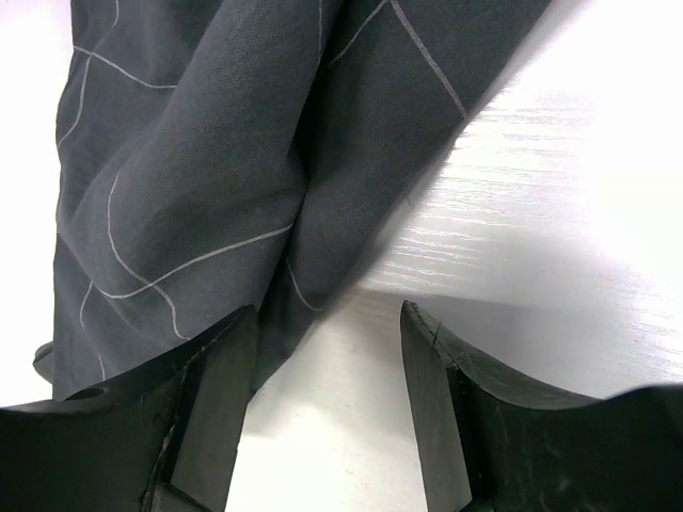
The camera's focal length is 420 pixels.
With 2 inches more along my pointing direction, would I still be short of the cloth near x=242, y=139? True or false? false
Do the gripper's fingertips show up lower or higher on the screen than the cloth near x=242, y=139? lower
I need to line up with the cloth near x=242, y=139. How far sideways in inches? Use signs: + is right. -1.0
